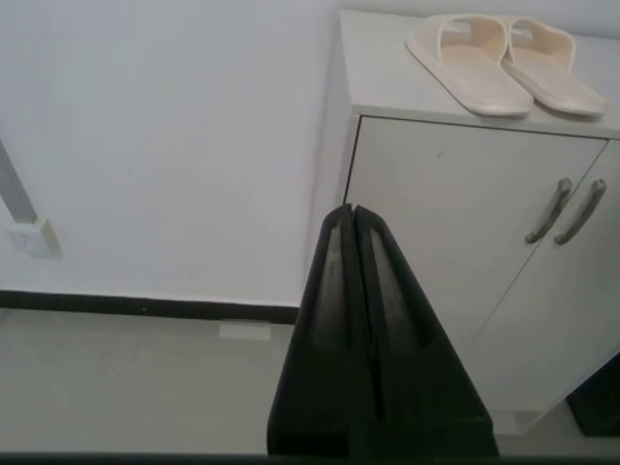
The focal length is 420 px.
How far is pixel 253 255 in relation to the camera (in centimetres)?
81.1

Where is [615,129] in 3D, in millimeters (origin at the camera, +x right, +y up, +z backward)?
(266, 89, -355)

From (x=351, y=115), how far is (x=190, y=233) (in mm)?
511

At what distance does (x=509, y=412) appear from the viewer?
0.89 meters

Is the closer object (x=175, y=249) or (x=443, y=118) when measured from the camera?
(x=443, y=118)

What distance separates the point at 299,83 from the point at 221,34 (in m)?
0.12

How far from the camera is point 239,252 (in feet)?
2.64

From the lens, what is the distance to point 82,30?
21.04 inches

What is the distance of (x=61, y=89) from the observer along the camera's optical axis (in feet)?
1.92

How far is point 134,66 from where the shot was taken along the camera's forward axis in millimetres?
566

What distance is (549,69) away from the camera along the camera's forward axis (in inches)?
15.77

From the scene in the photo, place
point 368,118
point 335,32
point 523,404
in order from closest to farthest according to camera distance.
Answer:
point 368,118 < point 335,32 < point 523,404

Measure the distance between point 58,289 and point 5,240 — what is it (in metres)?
0.15

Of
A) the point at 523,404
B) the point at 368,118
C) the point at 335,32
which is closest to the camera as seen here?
the point at 368,118

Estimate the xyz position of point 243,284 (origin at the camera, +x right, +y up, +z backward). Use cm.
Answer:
(-13.9, -10.8, -87.2)

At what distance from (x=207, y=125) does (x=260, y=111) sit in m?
0.08

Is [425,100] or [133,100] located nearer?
[425,100]

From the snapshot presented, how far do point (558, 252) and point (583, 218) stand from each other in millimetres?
62

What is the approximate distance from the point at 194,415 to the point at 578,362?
2.231 ft

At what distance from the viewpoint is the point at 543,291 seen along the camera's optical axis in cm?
50.6

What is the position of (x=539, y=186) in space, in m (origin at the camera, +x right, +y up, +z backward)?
(0.219, 0.044, -0.395)

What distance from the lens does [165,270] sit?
2.746 feet

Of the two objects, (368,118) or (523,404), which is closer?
(368,118)
